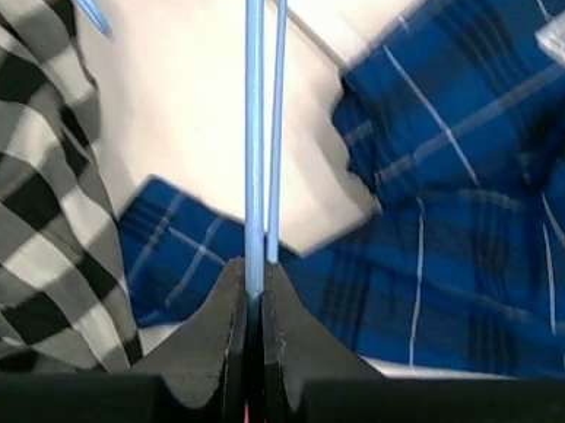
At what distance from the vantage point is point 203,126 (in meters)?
0.576

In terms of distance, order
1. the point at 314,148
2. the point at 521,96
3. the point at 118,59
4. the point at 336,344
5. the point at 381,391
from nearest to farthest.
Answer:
the point at 381,391
the point at 336,344
the point at 521,96
the point at 314,148
the point at 118,59

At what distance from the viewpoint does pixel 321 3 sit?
1.903 ft

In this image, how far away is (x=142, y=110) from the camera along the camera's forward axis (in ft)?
1.931

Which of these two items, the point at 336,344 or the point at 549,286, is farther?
the point at 549,286

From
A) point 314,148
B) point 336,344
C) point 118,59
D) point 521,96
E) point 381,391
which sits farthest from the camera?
point 118,59

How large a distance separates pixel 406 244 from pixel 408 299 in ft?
0.149

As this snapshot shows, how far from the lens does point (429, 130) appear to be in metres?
0.451

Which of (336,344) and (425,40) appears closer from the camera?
(336,344)

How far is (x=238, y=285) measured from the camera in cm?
12.3

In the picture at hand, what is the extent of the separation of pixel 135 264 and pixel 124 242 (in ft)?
0.077

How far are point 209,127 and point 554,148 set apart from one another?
12.41 inches

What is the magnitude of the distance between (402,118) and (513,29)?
0.368 ft

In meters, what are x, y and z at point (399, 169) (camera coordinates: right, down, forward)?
(0.094, -0.034, 0.464)

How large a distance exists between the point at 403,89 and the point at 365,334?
0.202 m

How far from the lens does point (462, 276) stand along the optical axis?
1.513ft

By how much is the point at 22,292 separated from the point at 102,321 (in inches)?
2.63

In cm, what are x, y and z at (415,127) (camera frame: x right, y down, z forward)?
(10.5, -6.7, 45.3)

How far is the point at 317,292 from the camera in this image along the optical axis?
1.547 ft

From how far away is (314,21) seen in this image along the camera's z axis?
0.576 meters

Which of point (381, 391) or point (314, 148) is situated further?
point (314, 148)

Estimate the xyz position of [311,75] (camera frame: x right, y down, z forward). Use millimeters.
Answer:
(30, -140, 580)

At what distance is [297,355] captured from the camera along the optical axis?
0.282 feet
